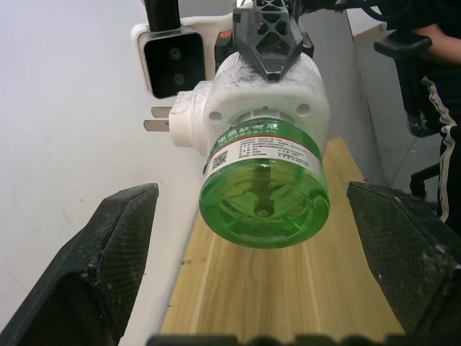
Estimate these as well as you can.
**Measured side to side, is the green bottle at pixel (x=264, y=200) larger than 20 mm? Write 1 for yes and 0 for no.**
1

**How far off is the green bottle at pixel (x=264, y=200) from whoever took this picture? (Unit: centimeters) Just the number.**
9.2

